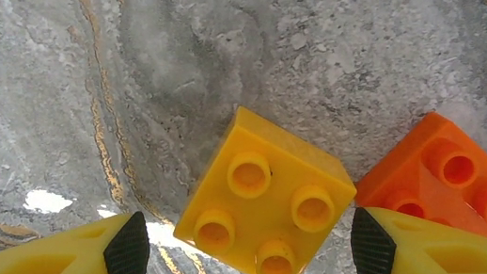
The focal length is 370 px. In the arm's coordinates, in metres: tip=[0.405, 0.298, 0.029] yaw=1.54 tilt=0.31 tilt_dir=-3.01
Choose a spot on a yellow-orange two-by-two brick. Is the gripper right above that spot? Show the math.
Yellow-orange two-by-two brick: pixel (264, 208)
Where the gripper would land: (248, 228)
Offset right in the image ≈ 0.005 m
Offset up in the image ≈ 0.010 m
Image right, in the arm's axes = (cos(yaw), sin(yaw)) = (cos(1.54), sin(1.54)) = (0.031, 1.000)
Image up, in the arm's axes = (-sin(yaw), cos(yaw)) = (-1.000, 0.031)
Move = offset right × image right + offset up × image up = 0.005 × (0.031, 1.000) + 0.010 × (-1.000, 0.031) = (-0.010, 0.005) m
Target = tip + move = (0.405, 0.298) + (-0.010, 0.005) = (0.395, 0.303) m
Length of the move = √((-0.010)² + 0.005²) = 0.011 m
Lined up (within 0.02 m)? 0.011 < 0.02, so yes
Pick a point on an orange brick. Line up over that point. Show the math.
Orange brick: pixel (455, 174)
Where the gripper would land: (248, 228)
Offset right in the image ≈ 0.051 m
Offset up in the image ≈ 0.015 m
Image right, in the arm's axes = (cos(yaw), sin(yaw)) = (cos(1.54), sin(1.54)) = (0.031, 1.000)
Image up, in the arm's axes = (-sin(yaw), cos(yaw)) = (-1.000, 0.031)
Move = offset right × image right + offset up × image up = 0.051 × (0.031, 1.000) + 0.015 × (-1.000, 0.031) = (-0.013, 0.051) m
Target = tip + move = (0.405, 0.298) + (-0.013, 0.051) = (0.392, 0.349) m
Length of the move = √((-0.013)² + 0.051²) = 0.053 m
Lined up already (within 0.02 m)? 0.053 ≥ 0.02, so no
